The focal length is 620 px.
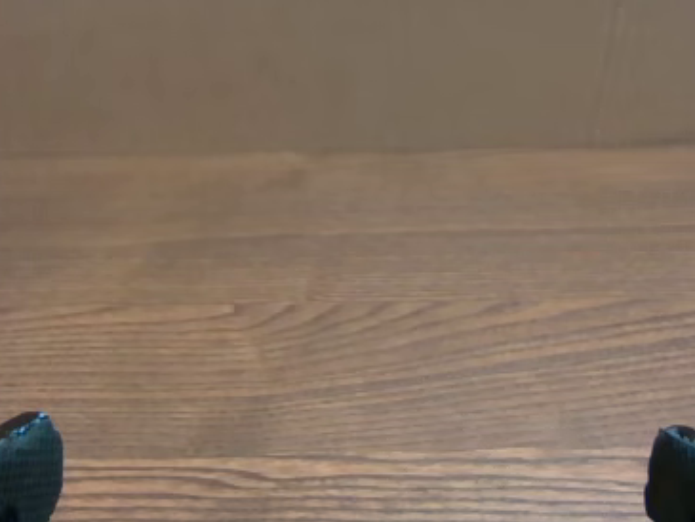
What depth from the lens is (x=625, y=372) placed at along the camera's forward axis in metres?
0.344

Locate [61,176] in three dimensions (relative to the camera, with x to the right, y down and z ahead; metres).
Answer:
(-0.269, -0.080, 0.582)

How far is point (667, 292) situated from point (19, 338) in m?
0.414

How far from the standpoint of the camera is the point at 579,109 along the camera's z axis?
0.590 m

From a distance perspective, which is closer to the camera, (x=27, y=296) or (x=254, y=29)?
(x=27, y=296)

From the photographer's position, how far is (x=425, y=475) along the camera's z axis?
11.46 inches

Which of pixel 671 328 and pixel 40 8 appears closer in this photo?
pixel 671 328

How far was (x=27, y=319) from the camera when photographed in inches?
15.78

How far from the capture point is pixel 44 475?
94 mm

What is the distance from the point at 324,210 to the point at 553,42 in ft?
0.864

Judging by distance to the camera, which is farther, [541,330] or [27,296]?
[27,296]

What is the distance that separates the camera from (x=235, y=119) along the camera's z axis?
0.597 meters

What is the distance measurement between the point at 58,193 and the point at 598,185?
0.480 meters

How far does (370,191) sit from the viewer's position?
536 millimetres

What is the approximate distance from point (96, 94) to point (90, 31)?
59 millimetres

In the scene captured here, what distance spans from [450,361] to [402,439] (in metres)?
0.064

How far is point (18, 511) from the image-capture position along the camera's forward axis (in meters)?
0.087

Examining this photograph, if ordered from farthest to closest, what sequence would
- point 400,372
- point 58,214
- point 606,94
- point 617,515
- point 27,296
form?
1. point 606,94
2. point 58,214
3. point 27,296
4. point 400,372
5. point 617,515

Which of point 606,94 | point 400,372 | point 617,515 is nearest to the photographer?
point 617,515

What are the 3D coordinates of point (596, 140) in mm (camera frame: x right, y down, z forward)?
(250, -121, 609)

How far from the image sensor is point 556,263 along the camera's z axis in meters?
0.436

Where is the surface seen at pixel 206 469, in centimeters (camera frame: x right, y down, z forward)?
(-6.7, 9.8, 29.8)

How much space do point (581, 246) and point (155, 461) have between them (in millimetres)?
323
